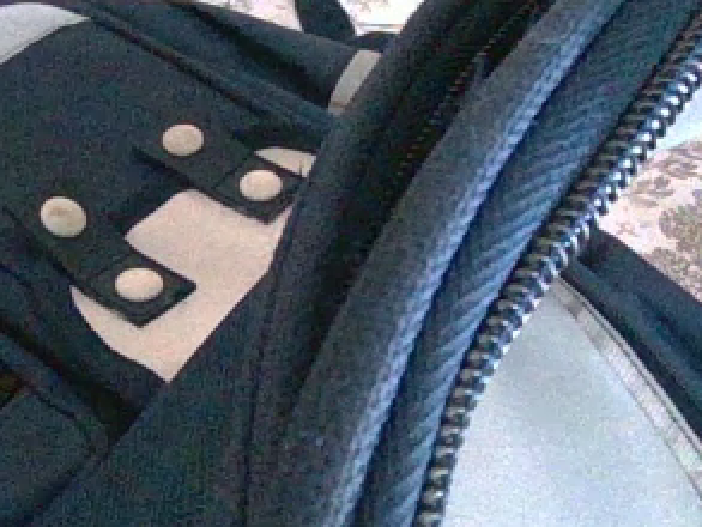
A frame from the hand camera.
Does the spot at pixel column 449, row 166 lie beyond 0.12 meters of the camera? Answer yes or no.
No.
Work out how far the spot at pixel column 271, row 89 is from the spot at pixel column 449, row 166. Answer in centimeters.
About 29.5 centimeters.
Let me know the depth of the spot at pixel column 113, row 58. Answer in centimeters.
The camera is 34.7 centimeters from the spot at pixel column 113, row 58.
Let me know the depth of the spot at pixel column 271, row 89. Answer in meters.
The camera is 0.354 meters from the spot at pixel column 271, row 89.
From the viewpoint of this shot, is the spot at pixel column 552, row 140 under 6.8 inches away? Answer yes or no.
Yes.
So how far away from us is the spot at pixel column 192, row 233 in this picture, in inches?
12.0 inches, roughly.
